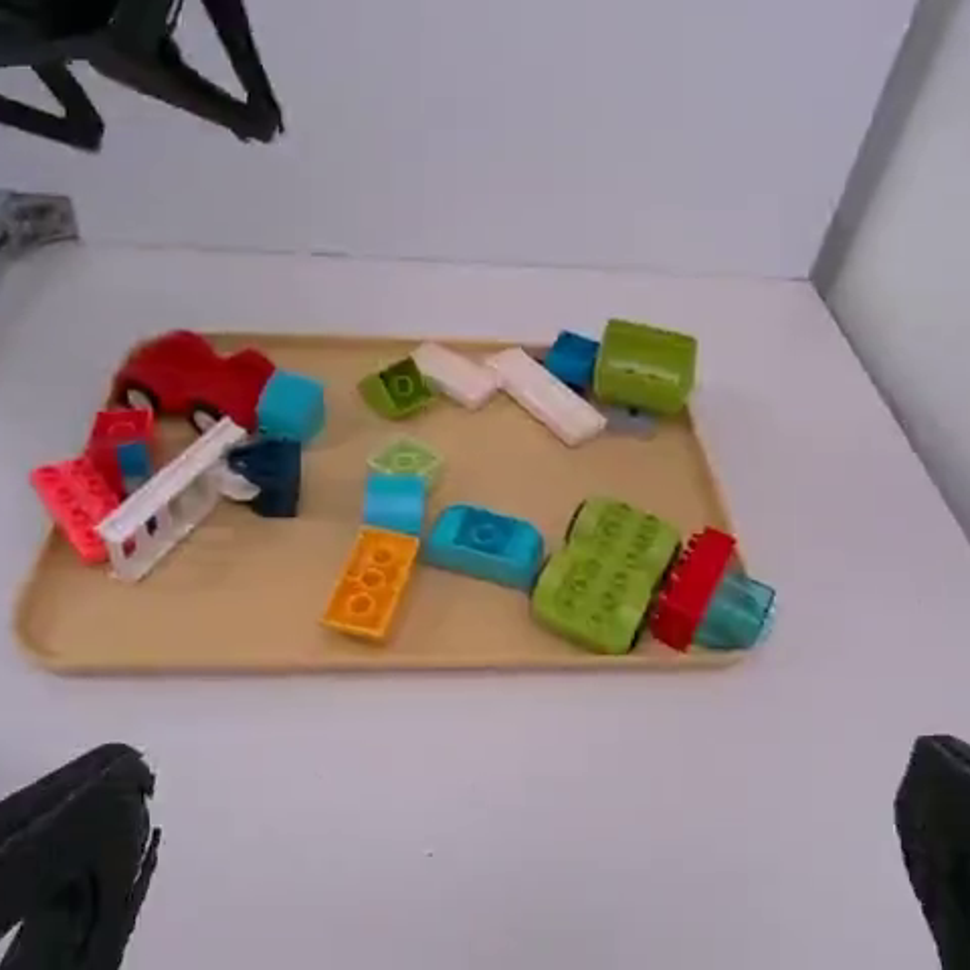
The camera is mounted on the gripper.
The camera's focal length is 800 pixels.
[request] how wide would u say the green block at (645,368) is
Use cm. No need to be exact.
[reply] 6cm
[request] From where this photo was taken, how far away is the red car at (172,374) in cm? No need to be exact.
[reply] 49cm
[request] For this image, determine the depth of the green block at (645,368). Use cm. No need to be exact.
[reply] 53cm
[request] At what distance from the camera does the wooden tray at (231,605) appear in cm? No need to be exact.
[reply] 41cm
